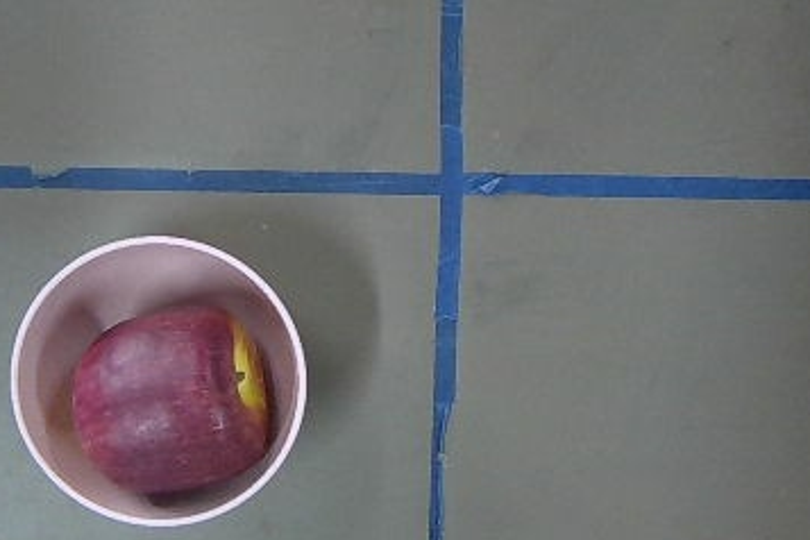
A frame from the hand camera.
Of the dark red apple and the small pink bowl seen at x=128, y=277, the more compact one in real life is the dark red apple.
Sliding the dark red apple over to the small pink bowl seen at x=128, y=277 would move it in the image in this vertical direction: up.
The direction the small pink bowl seen at x=128, y=277 must move sideways to be horizontally centred in the image is right.
For horizontal centring in the image, the dark red apple has to move to the right.
